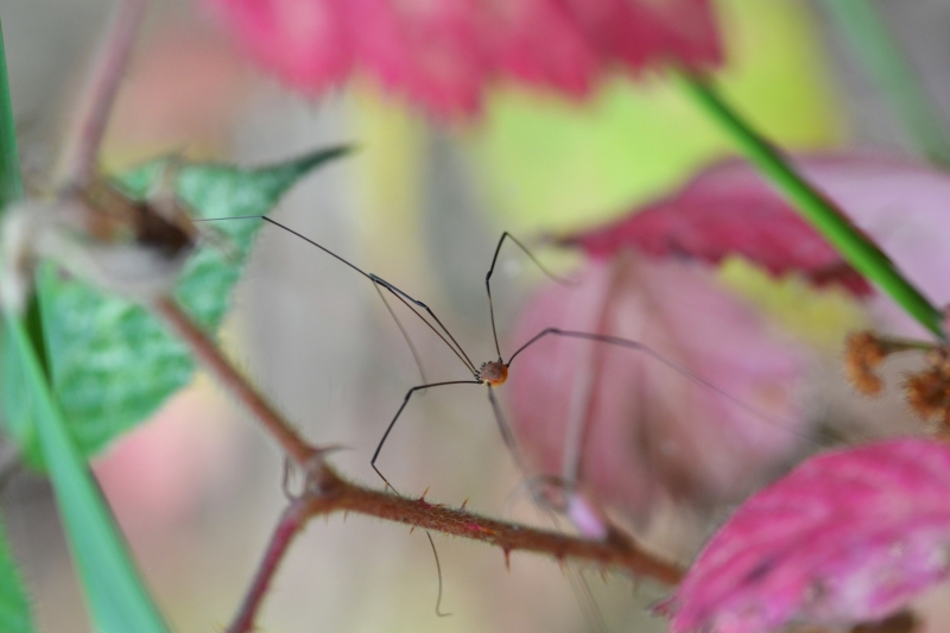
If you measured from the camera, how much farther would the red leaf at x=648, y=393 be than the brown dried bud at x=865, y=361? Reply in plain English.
The red leaf at x=648, y=393 sits 6 cm further back.
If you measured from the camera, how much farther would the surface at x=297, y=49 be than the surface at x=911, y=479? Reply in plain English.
The surface at x=297, y=49 sits 7 cm further back.
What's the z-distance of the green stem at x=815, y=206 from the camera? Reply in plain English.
The camera is 14 cm from the green stem at x=815, y=206.
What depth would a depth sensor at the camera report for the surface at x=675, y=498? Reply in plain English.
It's roughly 20 cm from the lens.
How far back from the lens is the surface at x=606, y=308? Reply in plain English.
20 cm from the camera.
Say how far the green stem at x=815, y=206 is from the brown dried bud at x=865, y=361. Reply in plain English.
approx 2 cm
